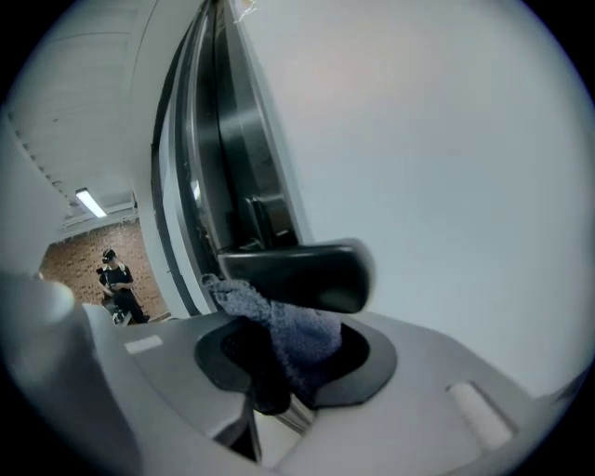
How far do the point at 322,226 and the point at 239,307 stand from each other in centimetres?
8.3

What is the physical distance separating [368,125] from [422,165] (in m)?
0.04

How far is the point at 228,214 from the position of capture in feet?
0.45

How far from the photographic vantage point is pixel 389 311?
0.09 m

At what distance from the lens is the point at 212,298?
155mm

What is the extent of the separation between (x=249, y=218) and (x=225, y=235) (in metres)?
0.04

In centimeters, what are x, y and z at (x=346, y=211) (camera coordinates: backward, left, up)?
(-9.8, -3.5, 1.6)

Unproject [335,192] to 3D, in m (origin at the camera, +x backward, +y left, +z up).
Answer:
(-0.100, -0.028, 0.030)

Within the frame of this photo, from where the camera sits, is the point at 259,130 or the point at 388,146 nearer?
the point at 388,146

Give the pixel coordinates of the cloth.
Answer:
(284, 335)

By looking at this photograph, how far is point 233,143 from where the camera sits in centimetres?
13.4

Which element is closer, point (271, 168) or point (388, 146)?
point (388, 146)

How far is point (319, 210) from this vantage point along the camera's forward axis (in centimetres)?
11.0

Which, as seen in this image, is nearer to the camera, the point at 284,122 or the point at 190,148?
the point at 284,122

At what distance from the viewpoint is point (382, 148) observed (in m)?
0.07

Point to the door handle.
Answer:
(303, 271)

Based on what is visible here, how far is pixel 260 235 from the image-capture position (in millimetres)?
129

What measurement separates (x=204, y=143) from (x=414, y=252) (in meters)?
0.23

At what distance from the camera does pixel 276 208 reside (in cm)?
11.8
